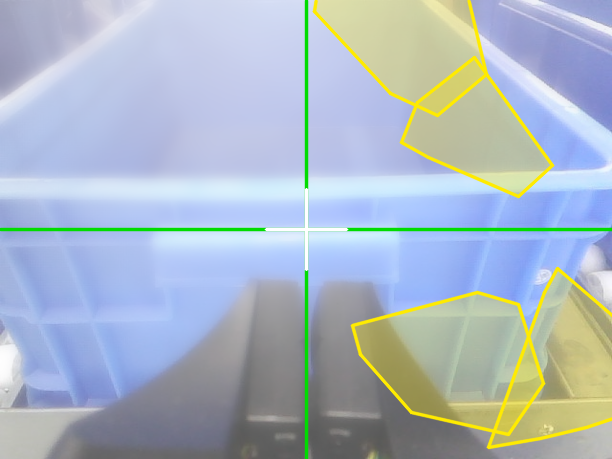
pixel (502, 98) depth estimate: 0.308 metres
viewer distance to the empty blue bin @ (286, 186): 0.190 metres
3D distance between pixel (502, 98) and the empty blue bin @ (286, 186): 0.192 metres
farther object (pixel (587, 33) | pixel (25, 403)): pixel (587, 33)
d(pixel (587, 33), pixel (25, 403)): 0.503 metres
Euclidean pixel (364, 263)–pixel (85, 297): 0.134 metres
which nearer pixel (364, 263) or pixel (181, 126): pixel (364, 263)
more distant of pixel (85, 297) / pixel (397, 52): pixel (397, 52)
